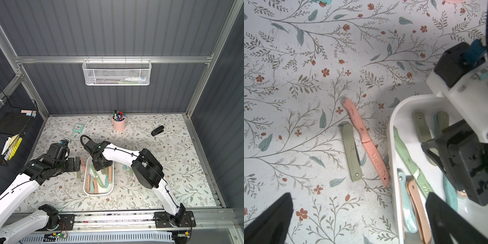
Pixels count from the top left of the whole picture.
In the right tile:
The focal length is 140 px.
fingertip plane to the olive knife at pixel (350, 152) = 0.135 metres
sideways alignment to the pink knife at pixel (362, 135) = 0.007 metres to the right
fingertip plane to the pink knife at pixel (362, 135) = 0.156 metres
the olive knife at pixel (350, 152) left-right offset = 0.014 metres to the left
